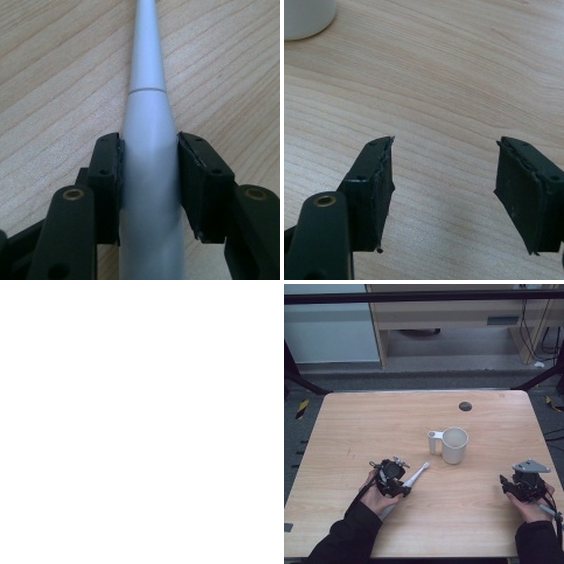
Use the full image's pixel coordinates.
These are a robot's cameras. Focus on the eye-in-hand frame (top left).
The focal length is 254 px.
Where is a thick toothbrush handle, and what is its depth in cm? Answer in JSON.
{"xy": [149, 191], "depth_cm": 8.5}
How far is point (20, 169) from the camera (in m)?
0.108
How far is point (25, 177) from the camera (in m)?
0.108
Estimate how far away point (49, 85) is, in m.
0.115
